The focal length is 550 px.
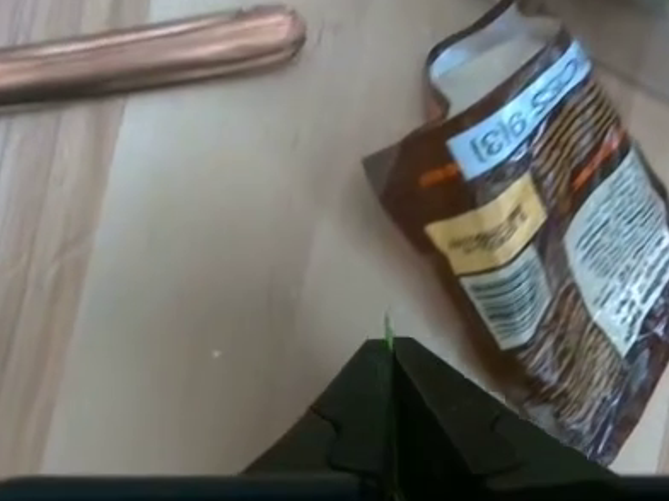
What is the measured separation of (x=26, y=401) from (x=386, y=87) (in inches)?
3.87

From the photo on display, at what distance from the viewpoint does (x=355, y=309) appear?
0.416 ft

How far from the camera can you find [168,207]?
109mm

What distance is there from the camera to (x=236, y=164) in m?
0.12

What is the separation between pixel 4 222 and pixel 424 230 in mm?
78

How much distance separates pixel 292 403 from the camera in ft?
0.40

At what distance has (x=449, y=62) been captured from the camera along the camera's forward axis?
123 millimetres

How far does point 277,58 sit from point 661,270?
0.422ft

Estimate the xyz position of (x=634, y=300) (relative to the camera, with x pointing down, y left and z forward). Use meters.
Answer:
(0.015, -0.088, 0.160)

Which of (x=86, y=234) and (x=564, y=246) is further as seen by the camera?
(x=564, y=246)

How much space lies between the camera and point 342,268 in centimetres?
12.5

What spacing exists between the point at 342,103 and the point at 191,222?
42mm

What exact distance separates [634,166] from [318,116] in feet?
0.26

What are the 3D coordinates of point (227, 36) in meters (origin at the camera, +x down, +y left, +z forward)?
(-0.043, 0.021, 0.112)

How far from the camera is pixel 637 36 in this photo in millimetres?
157

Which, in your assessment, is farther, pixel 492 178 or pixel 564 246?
pixel 564 246

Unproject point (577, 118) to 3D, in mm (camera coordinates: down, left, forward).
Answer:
(-27, -50, 112)

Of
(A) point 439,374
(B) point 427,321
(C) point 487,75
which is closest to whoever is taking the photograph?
(A) point 439,374

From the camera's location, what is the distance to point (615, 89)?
0.16 m

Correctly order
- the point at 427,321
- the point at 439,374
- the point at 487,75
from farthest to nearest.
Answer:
the point at 427,321 → the point at 487,75 → the point at 439,374

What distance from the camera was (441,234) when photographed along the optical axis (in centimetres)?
11.2

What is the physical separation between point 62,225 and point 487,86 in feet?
0.27
